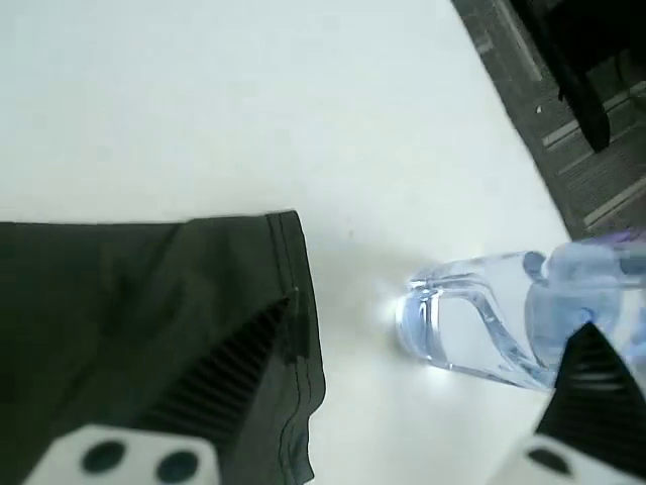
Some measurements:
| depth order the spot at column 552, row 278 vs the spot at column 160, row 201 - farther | the spot at column 160, row 201 |
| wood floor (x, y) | not in view |
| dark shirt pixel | column 142, row 314 |
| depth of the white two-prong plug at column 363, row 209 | no white two-prong plug visible |
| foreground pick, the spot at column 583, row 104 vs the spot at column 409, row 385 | the spot at column 409, row 385 |
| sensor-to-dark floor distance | 132 centimeters |
